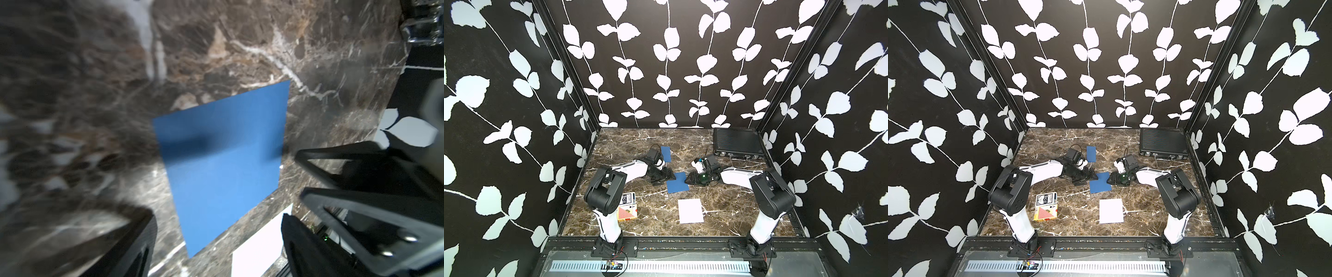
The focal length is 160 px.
Operator: Say how far the tool tip is from the blue paper at (223, 163). Tell me briefly.
Robot: Around 38 millimetres, I'd say.
